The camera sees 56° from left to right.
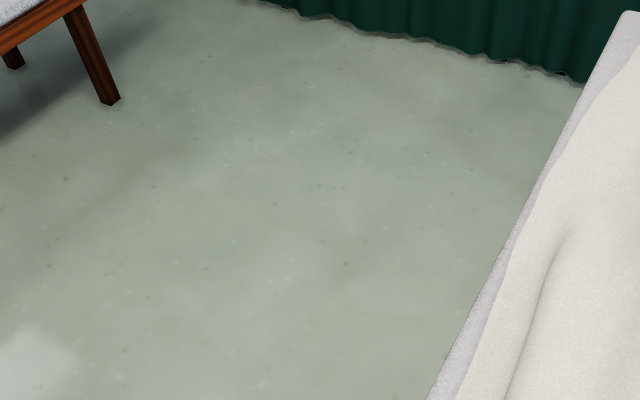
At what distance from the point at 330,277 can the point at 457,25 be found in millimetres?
1201

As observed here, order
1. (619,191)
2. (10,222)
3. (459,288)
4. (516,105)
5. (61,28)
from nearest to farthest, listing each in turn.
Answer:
(619,191) → (459,288) → (10,222) → (516,105) → (61,28)

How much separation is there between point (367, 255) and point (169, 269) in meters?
0.600

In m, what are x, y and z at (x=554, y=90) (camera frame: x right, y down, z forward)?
(0.870, -0.406, 2.226)

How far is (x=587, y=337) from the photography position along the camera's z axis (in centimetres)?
83.6

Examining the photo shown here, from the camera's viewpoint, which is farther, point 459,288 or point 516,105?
point 516,105

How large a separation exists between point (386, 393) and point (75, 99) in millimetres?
1765

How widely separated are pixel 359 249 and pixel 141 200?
77.1 centimetres

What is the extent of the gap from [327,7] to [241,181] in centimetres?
104.7

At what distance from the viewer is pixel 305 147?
84.11 inches

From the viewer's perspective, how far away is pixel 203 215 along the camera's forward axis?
6.419 ft

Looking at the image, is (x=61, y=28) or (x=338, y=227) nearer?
(x=338, y=227)

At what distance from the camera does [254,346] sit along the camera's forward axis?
161.2 cm

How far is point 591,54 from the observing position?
2.115 m

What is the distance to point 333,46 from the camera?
2557 mm

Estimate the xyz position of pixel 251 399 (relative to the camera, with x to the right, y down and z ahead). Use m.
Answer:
(-0.172, 0.502, 1.511)

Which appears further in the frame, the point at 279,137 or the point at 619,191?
the point at 279,137

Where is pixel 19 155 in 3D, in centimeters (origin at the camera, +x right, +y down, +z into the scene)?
(-112.7, -16.7, 225.1)

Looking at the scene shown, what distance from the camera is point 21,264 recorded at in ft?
6.181

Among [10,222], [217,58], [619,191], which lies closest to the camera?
[619,191]

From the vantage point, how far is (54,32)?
2853 mm

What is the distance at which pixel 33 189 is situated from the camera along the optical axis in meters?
2.116

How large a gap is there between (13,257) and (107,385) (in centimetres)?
61.4
